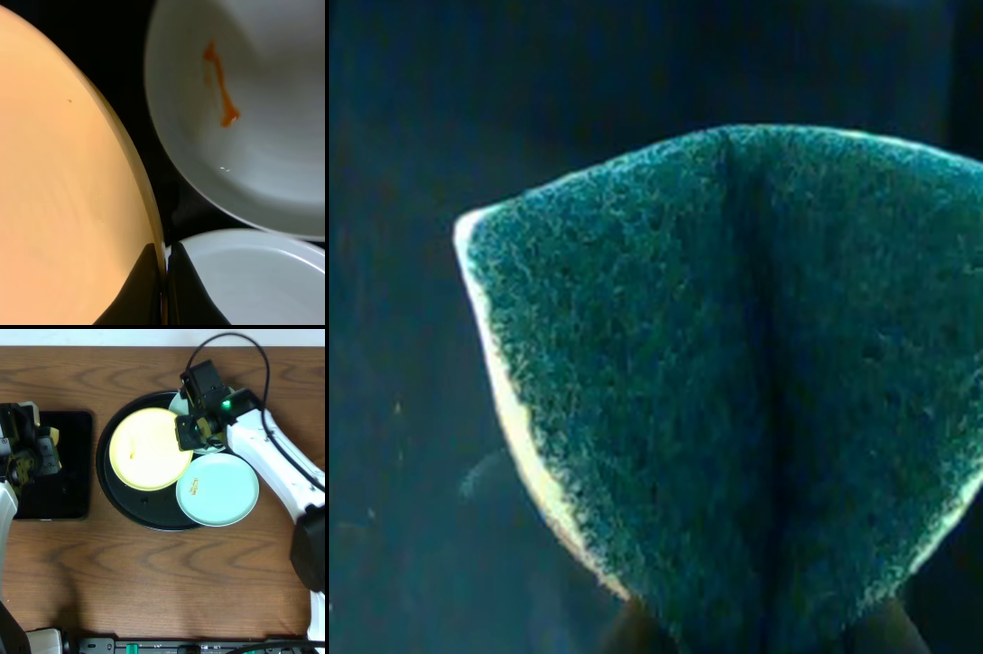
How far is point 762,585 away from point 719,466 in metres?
0.011

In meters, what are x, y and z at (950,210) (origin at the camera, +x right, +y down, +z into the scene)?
(0.030, -0.012, 0.090)

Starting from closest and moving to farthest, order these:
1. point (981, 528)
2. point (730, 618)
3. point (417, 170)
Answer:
point (730, 618) < point (981, 528) < point (417, 170)

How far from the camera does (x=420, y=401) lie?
239 millimetres

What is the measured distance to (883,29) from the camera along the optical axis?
24.8 cm

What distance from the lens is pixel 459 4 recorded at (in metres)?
0.246

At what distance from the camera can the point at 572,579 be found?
0.237m

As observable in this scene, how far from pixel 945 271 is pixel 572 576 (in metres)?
0.172

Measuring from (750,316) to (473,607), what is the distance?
6.66 inches

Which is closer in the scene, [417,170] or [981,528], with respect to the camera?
[981,528]

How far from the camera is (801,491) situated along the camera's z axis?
0.083 metres

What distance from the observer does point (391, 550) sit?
0.775 ft

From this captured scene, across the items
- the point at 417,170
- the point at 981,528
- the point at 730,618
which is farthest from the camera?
the point at 417,170

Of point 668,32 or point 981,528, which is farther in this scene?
point 668,32

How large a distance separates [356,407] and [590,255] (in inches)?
6.51

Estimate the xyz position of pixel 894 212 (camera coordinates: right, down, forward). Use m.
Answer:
(0.025, -0.012, 0.092)

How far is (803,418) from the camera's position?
0.284 feet

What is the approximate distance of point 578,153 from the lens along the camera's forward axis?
245 millimetres

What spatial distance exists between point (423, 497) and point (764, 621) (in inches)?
6.82

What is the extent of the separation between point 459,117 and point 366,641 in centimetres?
13.3

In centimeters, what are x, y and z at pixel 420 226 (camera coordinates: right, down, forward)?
(-6.0, -2.6, 24.2)

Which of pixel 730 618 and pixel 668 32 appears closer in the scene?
pixel 730 618

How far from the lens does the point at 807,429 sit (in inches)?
3.38
